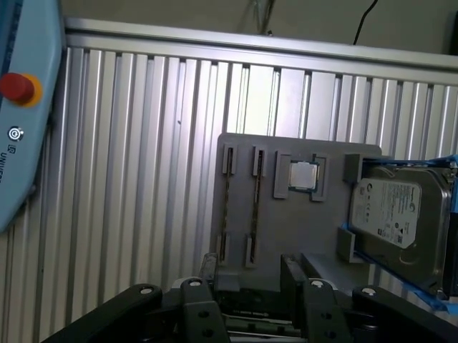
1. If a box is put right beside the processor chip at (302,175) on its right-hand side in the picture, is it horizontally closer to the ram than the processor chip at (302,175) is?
no
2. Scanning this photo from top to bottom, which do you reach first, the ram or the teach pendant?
the teach pendant
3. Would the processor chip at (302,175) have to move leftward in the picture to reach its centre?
yes
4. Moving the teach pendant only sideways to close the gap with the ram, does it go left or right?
right
